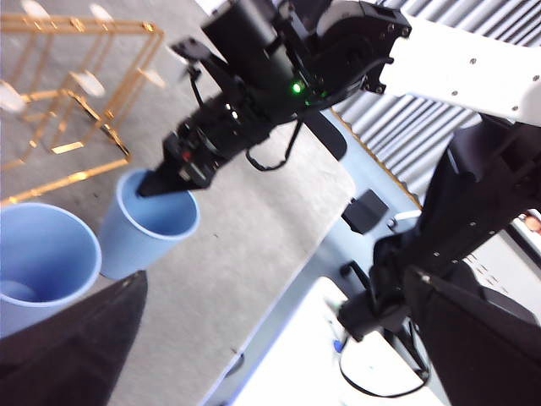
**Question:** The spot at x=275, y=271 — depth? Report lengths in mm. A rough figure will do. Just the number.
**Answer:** 578

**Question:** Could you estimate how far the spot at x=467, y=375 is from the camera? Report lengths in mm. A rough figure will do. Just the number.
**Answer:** 99

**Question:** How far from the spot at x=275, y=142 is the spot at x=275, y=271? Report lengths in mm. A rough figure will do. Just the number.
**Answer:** 332

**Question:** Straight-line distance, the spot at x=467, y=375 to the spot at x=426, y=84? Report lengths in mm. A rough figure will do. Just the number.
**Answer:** 279

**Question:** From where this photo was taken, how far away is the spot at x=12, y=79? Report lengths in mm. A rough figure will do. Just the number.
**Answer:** 477

